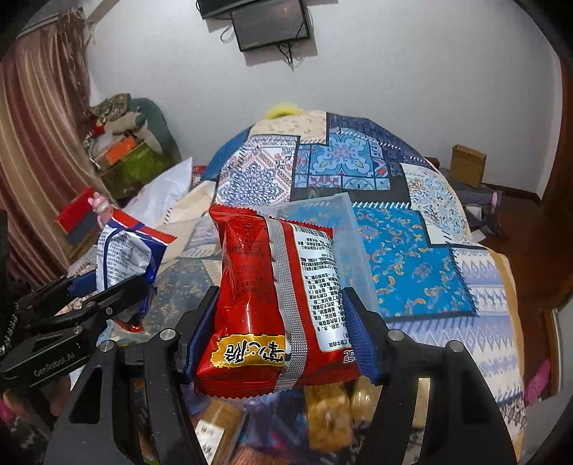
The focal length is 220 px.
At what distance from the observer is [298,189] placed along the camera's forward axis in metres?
0.424

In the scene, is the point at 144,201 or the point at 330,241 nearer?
the point at 330,241

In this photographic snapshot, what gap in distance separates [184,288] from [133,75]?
72.80 inches

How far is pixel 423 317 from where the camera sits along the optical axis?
0.181 m

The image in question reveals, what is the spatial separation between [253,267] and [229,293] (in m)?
0.015

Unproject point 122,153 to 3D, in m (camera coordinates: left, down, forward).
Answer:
(1.074, -0.571, 1.153)

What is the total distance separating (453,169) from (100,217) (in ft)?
5.958

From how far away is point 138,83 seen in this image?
1.128 meters

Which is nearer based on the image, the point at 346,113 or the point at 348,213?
the point at 348,213

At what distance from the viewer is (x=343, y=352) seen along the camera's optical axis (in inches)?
3.30

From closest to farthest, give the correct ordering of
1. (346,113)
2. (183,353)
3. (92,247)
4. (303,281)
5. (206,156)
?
1. (183,353)
2. (303,281)
3. (92,247)
4. (346,113)
5. (206,156)

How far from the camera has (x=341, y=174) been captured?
41.1 centimetres

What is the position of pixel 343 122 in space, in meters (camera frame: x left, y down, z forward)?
(-0.163, -0.293, 0.495)

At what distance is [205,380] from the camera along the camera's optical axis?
0.065 metres

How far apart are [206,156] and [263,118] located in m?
0.554

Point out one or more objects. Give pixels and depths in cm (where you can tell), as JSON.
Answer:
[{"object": "bed", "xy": [429, 258], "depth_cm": 24.3}, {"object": "red bag", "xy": [272, 297], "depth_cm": 8.9}, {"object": "clear bin", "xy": [344, 215]}]

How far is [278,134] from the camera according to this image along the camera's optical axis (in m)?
0.490

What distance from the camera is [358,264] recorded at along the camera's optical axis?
0.172 m
